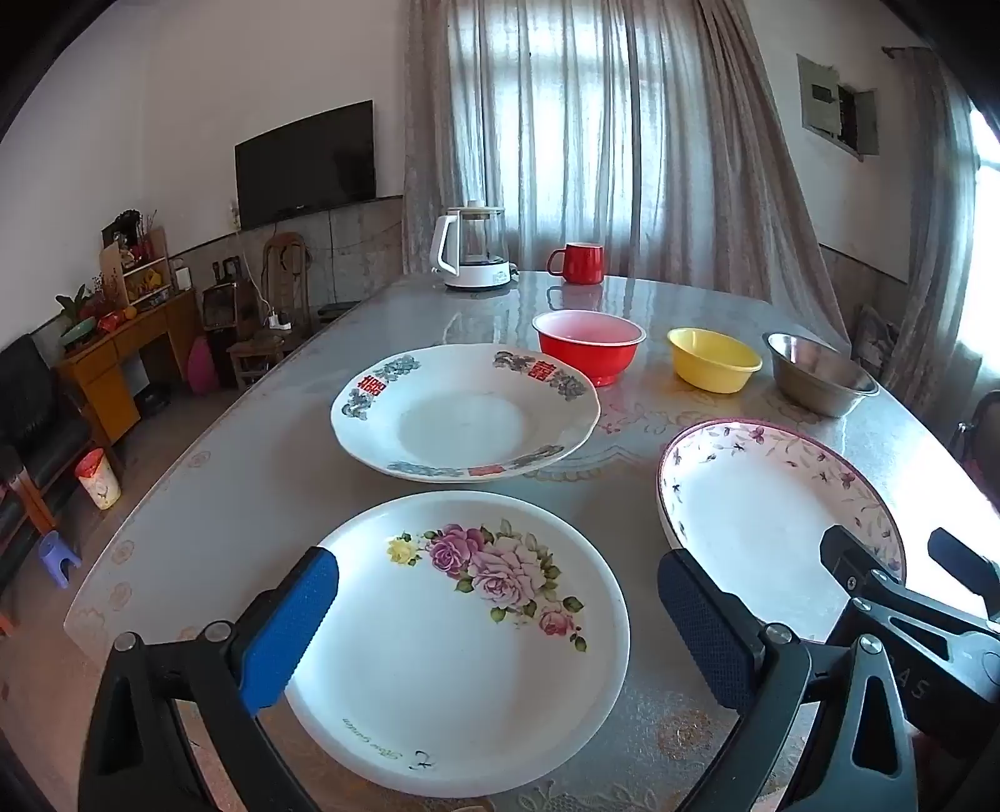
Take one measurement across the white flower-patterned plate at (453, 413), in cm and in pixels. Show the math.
Physical size ≈ 18.3 cm
Opposite edges: (330, 413), (599, 413)
Size in the image = 599 − 330 = 269 px
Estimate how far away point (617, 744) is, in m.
0.111
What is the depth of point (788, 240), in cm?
126.5
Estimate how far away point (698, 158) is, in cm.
124.0
